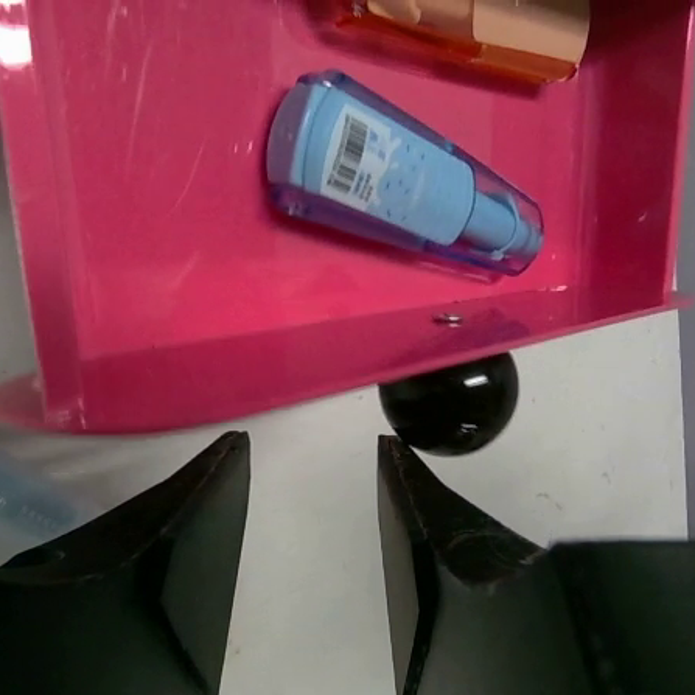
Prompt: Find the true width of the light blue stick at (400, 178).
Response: Edge to edge, the light blue stick at (400, 178) spans 2.6 cm.

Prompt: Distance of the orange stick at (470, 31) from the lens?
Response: The scene depth at the orange stick at (470, 31) is 13.4 cm.

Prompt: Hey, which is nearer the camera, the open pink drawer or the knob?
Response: Comparing how far the open pink drawer and the knob are from the camera, the nearer is the open pink drawer.

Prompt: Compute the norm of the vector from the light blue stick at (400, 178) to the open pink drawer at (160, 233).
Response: Taking depth into account, the light blue stick at (400, 178) and the open pink drawer are 5.0 cm apart.

